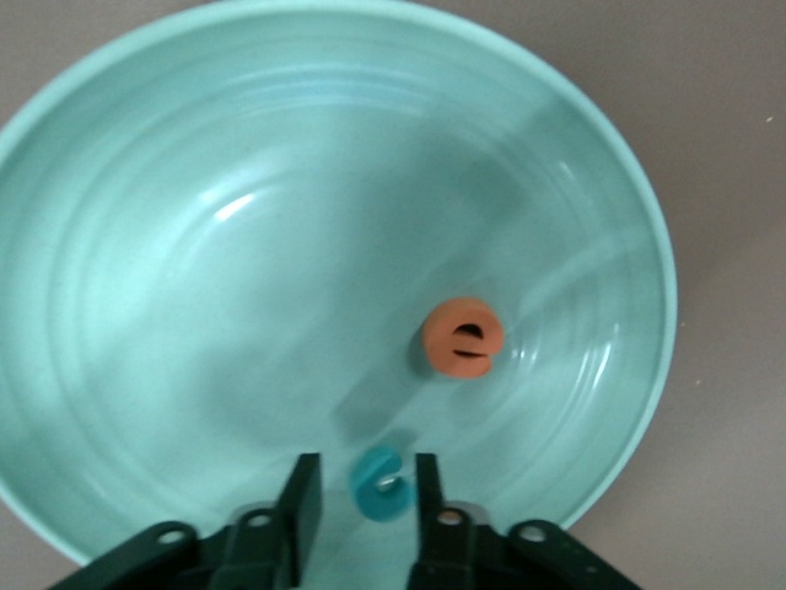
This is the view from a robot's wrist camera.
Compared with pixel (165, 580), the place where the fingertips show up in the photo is higher.
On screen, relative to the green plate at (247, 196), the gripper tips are lower.
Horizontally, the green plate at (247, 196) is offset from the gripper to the left.
